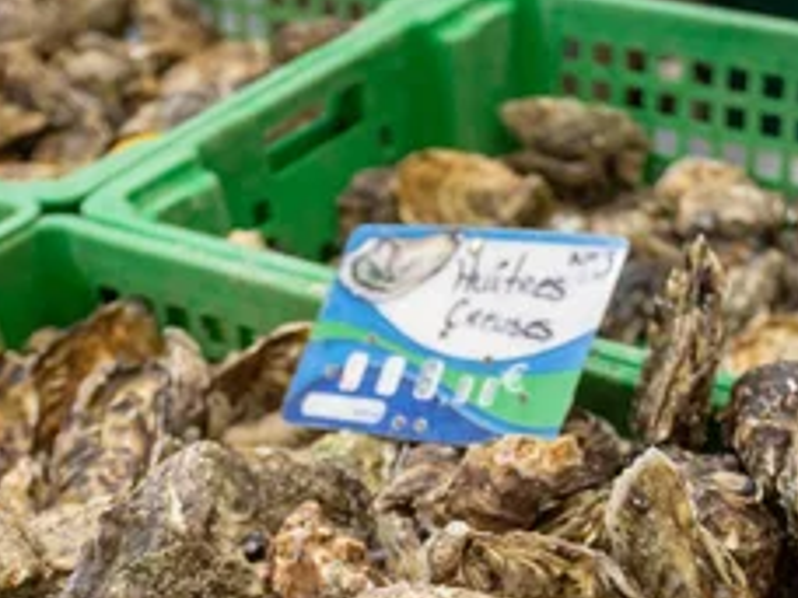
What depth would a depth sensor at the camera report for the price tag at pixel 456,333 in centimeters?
roughly 104.7 centimeters
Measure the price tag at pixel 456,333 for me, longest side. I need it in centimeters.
roughly 13.1 centimeters
